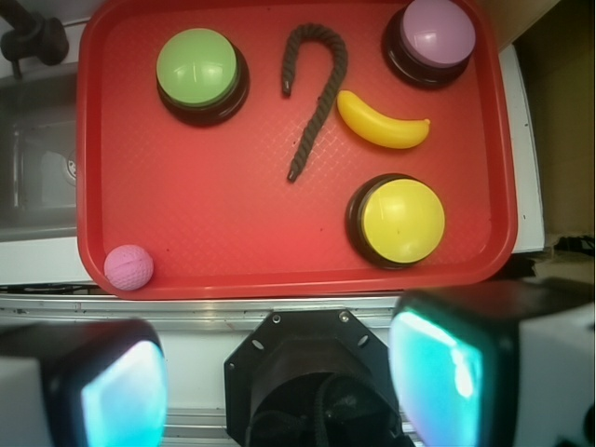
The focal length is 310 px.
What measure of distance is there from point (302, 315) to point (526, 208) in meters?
0.258

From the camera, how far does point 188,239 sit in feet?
0.953

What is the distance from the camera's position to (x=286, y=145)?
0.294 metres

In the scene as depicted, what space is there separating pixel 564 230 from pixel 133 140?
440mm

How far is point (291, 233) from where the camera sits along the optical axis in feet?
0.955

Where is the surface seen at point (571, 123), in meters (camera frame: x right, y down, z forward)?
(0.277, -0.101, 0.265)

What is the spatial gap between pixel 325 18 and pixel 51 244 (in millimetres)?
359

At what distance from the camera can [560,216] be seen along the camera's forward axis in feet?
0.950

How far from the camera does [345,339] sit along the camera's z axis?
0.889ft

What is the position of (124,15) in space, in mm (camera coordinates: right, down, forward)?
(-164, -220, 296)

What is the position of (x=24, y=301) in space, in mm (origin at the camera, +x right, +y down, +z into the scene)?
(-266, 75, 294)

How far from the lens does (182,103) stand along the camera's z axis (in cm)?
26.8

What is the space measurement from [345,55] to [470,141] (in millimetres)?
149

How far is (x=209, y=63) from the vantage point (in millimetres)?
258

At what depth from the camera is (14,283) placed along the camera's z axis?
0.971 ft

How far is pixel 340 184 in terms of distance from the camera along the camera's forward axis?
0.293m

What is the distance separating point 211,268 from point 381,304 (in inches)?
6.41

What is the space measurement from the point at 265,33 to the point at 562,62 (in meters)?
0.293
